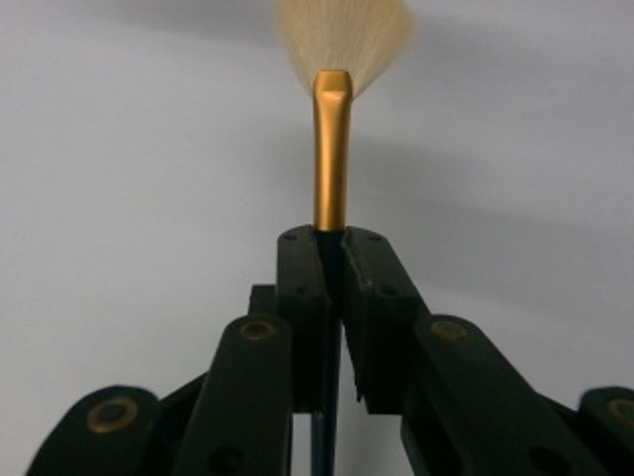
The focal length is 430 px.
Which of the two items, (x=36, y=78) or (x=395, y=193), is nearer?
(x=395, y=193)

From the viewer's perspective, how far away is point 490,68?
0.135 m

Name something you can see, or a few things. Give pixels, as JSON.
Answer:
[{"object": "brush", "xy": [331, 149]}]

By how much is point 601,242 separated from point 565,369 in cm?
3.8

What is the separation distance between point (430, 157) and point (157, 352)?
11.5 centimetres

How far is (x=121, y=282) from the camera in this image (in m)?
0.154

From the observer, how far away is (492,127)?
0.441 feet

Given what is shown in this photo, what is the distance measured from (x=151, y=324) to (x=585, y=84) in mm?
160

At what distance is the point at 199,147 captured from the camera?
0.494ft

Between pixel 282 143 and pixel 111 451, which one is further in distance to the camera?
pixel 282 143

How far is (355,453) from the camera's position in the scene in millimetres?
135

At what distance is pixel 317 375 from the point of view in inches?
2.67

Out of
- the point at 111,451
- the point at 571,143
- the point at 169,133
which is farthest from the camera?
the point at 169,133

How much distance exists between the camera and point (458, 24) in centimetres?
13.7

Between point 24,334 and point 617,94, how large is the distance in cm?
21.8

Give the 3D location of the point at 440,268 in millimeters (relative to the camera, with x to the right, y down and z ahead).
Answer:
(38, 10, 136)

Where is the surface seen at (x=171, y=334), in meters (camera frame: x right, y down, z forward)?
(-0.052, 0.034, 0.151)

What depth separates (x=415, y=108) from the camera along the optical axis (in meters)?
0.138
